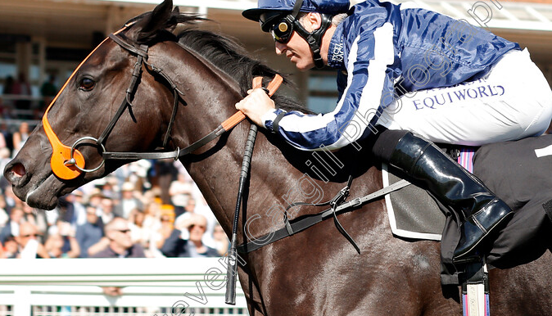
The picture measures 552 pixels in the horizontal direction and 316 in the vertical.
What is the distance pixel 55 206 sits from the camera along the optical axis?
565 cm

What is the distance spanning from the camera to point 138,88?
18.1ft

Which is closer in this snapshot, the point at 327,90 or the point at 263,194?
the point at 263,194

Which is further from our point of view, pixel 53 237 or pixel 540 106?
pixel 53 237

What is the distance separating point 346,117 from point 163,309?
3.64 m

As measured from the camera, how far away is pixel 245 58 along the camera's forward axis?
5917 millimetres

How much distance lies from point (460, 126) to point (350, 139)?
0.45 meters

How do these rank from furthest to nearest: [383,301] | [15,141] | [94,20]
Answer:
[94,20] → [15,141] → [383,301]

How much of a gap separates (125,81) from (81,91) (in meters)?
0.20

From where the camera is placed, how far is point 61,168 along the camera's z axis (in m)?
5.52

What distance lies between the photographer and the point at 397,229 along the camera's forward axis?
490cm

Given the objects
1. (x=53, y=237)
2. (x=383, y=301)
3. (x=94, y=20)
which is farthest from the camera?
(x=94, y=20)

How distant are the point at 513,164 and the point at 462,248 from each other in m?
0.44

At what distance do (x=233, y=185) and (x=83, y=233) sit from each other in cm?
730

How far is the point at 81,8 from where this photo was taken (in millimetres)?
20487

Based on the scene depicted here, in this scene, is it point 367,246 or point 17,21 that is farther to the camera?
point 17,21

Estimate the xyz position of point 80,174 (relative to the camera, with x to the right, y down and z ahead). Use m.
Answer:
(-0.83, 0.07, 5.56)

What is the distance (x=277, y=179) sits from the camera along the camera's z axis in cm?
544

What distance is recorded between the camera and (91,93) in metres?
5.55

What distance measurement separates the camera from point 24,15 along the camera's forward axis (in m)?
22.4

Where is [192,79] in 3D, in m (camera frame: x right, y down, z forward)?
(-0.36, -0.34, 5.63)

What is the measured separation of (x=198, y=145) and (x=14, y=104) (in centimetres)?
1810

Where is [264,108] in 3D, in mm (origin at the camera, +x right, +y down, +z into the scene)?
(-45, -202, 5311)
